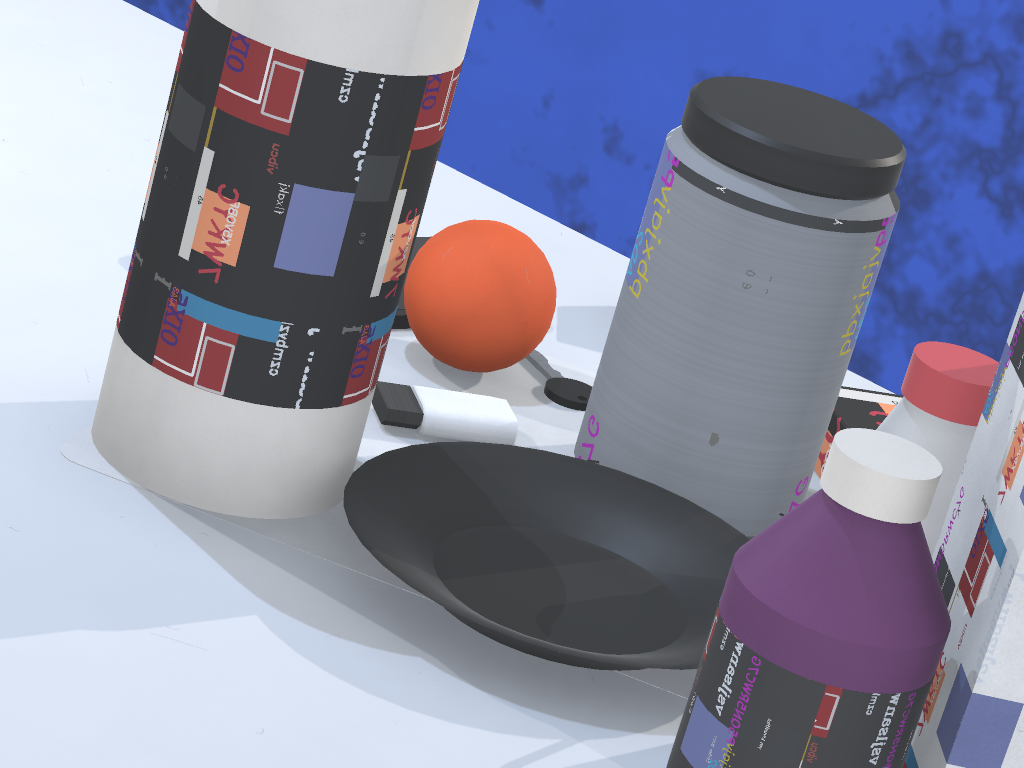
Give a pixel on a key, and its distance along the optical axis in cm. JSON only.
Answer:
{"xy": [561, 385], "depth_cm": 122.2}

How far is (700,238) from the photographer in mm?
1093

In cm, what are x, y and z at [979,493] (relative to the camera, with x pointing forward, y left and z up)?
(90.2, -12.9, -3.0)

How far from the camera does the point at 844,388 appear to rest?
1232 millimetres

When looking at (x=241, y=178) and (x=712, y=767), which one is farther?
(x=241, y=178)

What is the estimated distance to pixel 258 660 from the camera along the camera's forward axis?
3.172ft

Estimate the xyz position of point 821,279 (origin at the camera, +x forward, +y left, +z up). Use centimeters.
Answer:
(109.3, -10.4, 3.5)

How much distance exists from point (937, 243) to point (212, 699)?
0.796 m

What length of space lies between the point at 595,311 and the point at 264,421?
0.981 feet

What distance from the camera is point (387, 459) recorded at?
3.541 ft

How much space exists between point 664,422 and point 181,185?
19.5cm

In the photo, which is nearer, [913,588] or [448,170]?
[913,588]

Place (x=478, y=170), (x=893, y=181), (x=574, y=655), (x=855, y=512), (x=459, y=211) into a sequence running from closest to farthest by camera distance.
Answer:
(x=855, y=512) → (x=574, y=655) → (x=893, y=181) → (x=459, y=211) → (x=478, y=170)

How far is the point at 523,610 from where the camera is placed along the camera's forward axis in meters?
1.035

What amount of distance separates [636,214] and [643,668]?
0.760 metres

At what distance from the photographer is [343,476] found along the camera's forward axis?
1075 mm

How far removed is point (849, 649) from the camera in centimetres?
85.6

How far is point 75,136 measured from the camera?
4.408ft

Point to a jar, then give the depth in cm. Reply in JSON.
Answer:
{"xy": [744, 297], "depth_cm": 109.2}
